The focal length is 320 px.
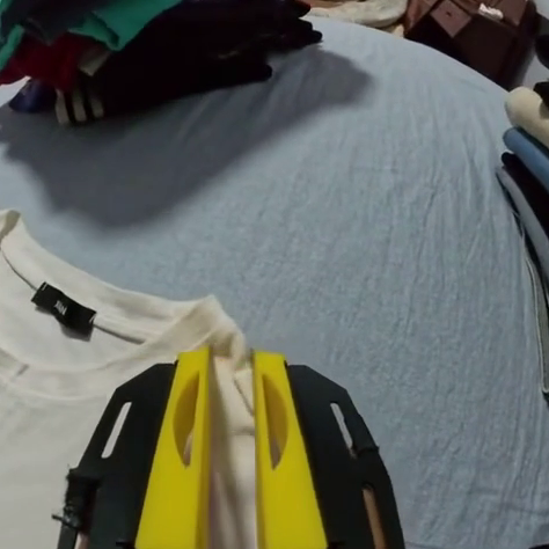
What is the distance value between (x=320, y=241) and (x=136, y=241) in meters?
0.13

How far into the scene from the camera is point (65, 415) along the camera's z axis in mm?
154

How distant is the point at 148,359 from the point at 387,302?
0.510 feet

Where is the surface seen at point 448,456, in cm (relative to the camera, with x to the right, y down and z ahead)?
(10.9, 10.0, 15.8)

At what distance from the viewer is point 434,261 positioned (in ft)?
0.76

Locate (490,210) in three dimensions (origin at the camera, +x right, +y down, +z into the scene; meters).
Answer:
(0.200, -0.072, 0.273)

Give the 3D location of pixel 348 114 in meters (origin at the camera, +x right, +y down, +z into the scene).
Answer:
(0.078, -0.172, 0.329)

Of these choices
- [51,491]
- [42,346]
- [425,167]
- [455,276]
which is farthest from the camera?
[425,167]

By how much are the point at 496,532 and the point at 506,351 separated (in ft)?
0.41

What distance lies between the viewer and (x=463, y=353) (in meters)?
0.20

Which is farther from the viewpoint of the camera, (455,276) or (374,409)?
(455,276)

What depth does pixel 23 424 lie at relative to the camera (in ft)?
0.48

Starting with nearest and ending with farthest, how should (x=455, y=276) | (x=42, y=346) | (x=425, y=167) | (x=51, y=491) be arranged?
(x=51, y=491)
(x=42, y=346)
(x=455, y=276)
(x=425, y=167)

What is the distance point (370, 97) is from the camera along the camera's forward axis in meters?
0.36

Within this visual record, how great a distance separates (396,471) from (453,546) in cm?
6.3

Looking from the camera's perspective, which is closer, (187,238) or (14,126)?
(187,238)

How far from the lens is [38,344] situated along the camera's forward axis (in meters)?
0.18

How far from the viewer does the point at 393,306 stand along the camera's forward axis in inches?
8.22

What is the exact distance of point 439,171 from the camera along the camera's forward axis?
29.2 cm

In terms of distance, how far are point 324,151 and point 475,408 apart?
0.24 m

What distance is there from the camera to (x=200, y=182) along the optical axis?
26.1cm

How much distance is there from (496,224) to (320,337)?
0.687ft

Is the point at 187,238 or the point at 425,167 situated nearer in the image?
the point at 187,238
